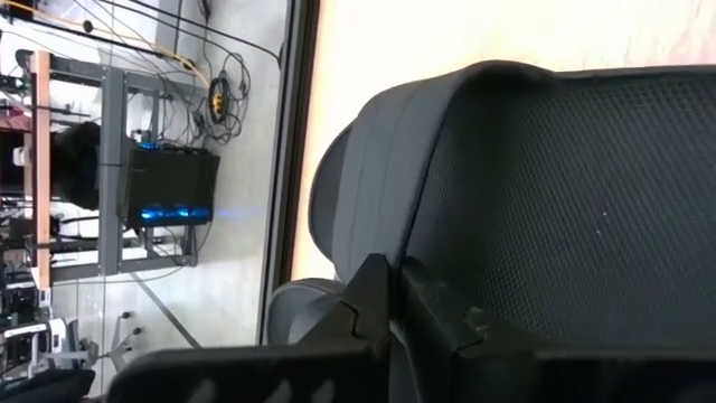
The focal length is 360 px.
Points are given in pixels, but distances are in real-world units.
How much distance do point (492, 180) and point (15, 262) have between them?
110.13 inches

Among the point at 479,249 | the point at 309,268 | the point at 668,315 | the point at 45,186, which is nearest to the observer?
the point at 668,315

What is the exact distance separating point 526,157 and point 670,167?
0.037 meters

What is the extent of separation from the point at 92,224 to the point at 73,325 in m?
1.638

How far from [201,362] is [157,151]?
7.532ft

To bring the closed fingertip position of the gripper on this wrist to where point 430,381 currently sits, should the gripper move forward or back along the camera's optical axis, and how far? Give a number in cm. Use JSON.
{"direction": "back", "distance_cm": 3.6}

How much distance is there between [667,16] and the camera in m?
0.116

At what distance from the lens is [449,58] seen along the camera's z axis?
6.79 inches

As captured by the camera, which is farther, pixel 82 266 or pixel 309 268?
pixel 82 266

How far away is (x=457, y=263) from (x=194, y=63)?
277.8cm

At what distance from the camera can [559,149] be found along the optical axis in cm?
11.2

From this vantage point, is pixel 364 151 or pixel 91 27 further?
pixel 91 27

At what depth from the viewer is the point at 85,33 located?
2.082 metres

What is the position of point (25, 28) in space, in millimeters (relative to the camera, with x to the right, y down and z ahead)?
(-1824, -961, 1955)

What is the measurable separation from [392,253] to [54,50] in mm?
2772

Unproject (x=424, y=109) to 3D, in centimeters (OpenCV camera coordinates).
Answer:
(1.9, -2.9, 10.8)

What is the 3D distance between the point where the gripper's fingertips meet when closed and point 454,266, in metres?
0.028

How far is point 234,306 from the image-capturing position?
216.4cm

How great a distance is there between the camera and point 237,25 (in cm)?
207.3

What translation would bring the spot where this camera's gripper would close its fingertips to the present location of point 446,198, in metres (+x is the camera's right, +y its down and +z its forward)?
(0.020, -0.021, 0.016)

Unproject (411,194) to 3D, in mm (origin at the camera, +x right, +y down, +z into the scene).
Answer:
(14, -3, 103)

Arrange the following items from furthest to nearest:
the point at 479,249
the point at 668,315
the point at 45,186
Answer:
the point at 45,186, the point at 479,249, the point at 668,315

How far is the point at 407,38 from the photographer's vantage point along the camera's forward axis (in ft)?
0.647

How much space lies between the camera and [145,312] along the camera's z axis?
10.763 feet

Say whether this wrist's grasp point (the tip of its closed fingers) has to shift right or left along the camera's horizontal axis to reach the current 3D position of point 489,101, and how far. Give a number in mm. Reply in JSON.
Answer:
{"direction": "right", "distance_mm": 33}

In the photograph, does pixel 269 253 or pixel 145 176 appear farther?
pixel 145 176

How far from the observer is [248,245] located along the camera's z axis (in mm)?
2036
